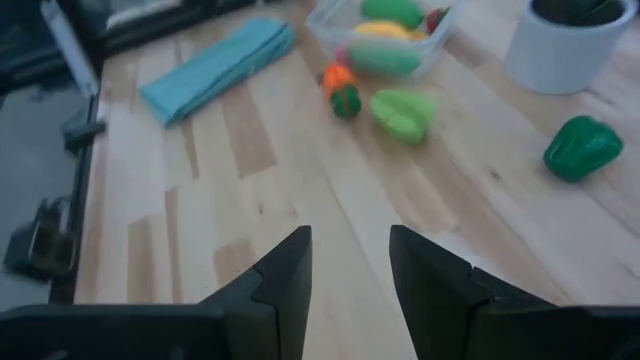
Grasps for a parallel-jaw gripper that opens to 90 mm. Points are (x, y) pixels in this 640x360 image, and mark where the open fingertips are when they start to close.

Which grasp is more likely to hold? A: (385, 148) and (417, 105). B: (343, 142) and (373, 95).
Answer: A

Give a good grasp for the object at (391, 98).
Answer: [[397, 156], [437, 111]]

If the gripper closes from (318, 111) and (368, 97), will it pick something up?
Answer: Yes

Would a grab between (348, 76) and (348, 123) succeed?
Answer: No

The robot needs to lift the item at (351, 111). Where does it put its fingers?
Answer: [[317, 93], [368, 104]]

